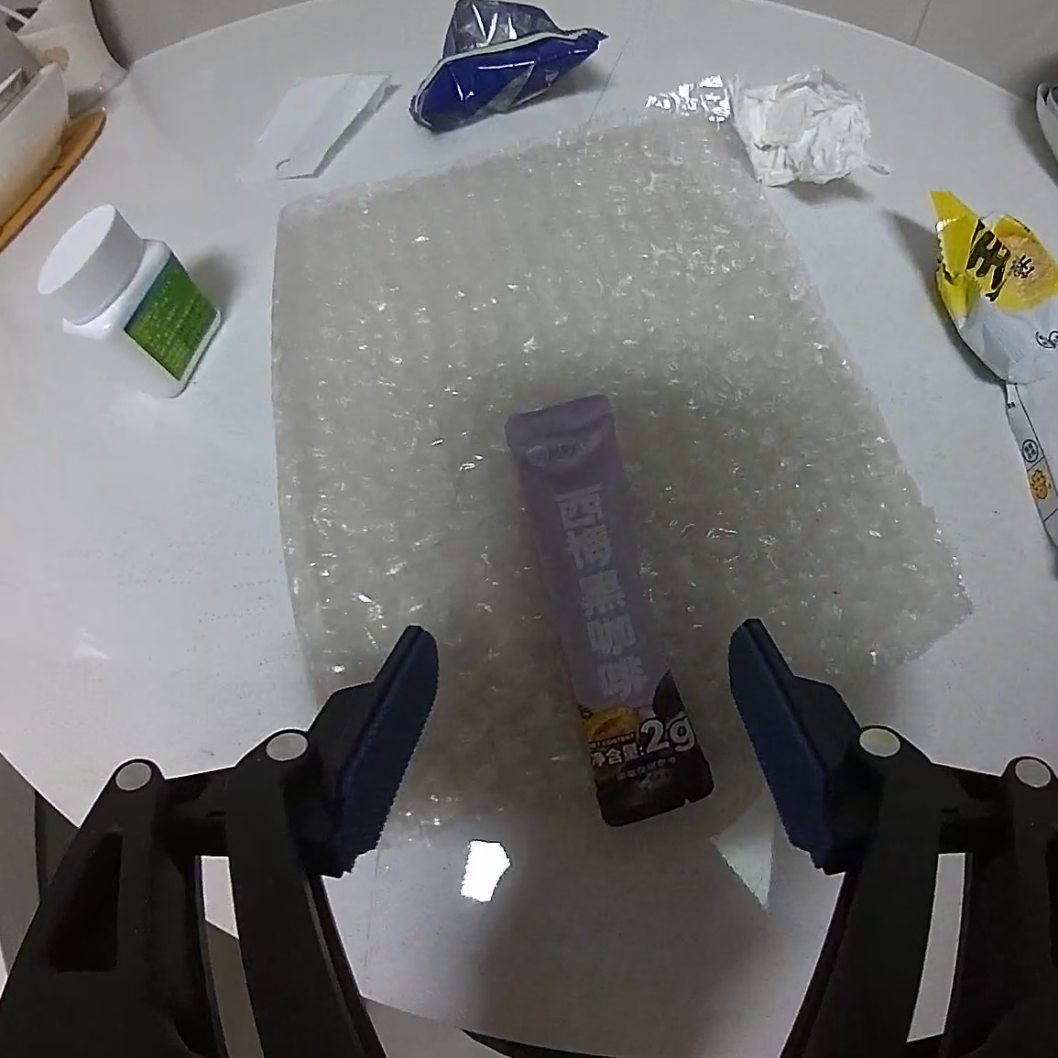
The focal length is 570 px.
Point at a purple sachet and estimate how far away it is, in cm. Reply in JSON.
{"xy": [605, 605], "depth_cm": 12.6}
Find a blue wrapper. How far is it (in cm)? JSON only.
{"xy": [496, 64], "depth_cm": 18.3}
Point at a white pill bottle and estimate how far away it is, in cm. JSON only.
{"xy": [129, 293], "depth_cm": 12.4}
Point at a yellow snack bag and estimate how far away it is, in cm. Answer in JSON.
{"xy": [999, 284], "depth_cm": 16.7}
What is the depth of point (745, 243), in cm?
17.7
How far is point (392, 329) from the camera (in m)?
0.166
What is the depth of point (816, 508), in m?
0.146
